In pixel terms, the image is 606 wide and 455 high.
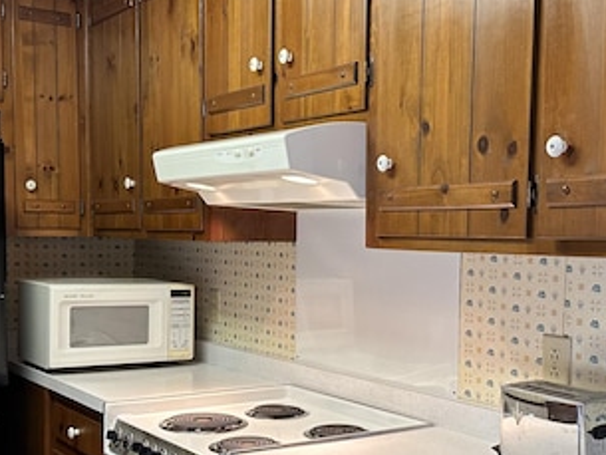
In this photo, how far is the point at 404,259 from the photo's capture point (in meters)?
2.43

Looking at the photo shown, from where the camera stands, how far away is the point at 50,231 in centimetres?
331

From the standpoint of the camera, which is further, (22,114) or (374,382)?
(22,114)

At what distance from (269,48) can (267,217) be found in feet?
2.04

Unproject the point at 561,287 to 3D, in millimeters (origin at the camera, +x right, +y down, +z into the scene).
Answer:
(571, 132, 1986)

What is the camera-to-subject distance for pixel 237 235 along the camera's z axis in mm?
2761

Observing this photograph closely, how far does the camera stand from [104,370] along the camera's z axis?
3033 millimetres

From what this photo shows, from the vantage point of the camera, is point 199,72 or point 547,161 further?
point 199,72

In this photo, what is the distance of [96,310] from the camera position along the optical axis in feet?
9.87

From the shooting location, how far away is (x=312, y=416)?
246 cm

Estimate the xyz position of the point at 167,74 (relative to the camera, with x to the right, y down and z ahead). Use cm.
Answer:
(-41, -47, 283)

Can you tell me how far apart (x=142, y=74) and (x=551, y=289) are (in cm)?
159

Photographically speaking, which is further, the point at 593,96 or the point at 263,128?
the point at 263,128

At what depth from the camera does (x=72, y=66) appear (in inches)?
133

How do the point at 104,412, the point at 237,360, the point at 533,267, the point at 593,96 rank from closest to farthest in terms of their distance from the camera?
the point at 593,96, the point at 533,267, the point at 104,412, the point at 237,360

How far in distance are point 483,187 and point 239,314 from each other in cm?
159

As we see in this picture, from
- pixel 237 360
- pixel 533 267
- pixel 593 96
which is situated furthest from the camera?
pixel 237 360

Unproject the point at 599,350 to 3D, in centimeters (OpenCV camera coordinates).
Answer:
(63, 26, 189)

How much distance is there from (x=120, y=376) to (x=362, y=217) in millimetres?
975

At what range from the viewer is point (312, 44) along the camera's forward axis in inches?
86.6

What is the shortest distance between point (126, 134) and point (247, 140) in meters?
1.06

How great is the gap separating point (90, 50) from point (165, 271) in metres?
0.89

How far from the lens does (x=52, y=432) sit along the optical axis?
290 centimetres
